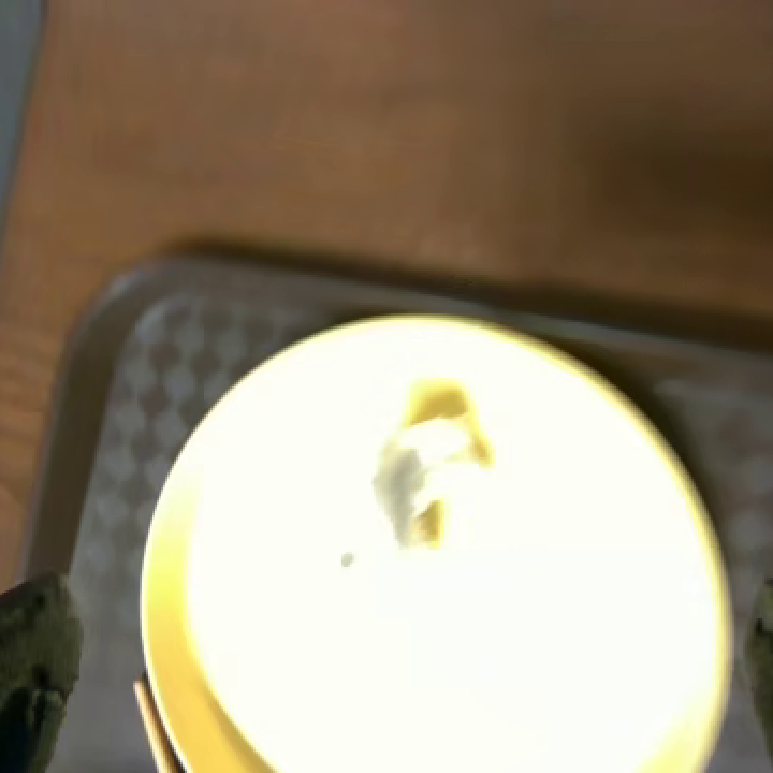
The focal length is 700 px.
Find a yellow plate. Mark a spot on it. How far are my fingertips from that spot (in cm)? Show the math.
Where the fingertips would meet: at (402, 639), depth ≈ 9.5 cm
Yellow plate: at (518, 651), depth ≈ 22.5 cm
Forward = object depth - fingertip depth = 22.5 - 9.5 = 13.0 cm
Right of the fingertips ≈ 3.7 cm
Down from the fingertips ≈ 5.2 cm
Straight-line distance = sqrt(forward^2 + right^2 + down^2) = sqrt(13.0^2 + 3.7^2 + 5.2^2) = 14.5 cm
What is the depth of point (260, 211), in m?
0.267
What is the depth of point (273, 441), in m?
0.243
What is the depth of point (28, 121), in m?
0.298
